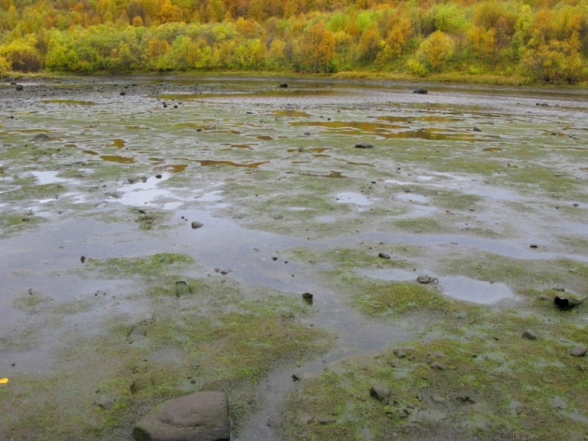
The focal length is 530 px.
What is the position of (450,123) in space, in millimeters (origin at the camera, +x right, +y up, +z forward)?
(8124, 5035, 27672)

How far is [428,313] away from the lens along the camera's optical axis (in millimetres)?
6227

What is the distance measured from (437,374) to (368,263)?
9.48 feet

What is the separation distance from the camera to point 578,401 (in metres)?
4.59

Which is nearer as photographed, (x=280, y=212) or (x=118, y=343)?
(x=118, y=343)

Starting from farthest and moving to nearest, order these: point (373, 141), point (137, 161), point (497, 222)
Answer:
1. point (373, 141)
2. point (137, 161)
3. point (497, 222)

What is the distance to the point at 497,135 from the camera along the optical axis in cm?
2289

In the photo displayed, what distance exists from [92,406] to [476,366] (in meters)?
3.52

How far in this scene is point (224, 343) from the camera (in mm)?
5523

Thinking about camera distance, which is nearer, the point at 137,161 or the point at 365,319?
the point at 365,319

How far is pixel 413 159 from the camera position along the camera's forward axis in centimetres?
1583

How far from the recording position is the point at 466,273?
741cm

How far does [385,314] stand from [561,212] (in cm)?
617

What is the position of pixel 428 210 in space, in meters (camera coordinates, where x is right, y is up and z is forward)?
(2.63, 0.19, 10.38)

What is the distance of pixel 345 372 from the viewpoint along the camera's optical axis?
16.4 feet

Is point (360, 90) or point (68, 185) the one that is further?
point (360, 90)

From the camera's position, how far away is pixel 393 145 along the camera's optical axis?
18625mm

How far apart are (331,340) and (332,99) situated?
43.6m

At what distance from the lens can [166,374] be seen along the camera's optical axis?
4.95m

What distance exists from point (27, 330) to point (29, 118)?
969 inches

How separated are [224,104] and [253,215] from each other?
30893mm

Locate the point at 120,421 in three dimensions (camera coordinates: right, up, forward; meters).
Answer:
(-1.40, -1.63, 4.30)

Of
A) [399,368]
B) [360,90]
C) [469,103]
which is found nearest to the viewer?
[399,368]
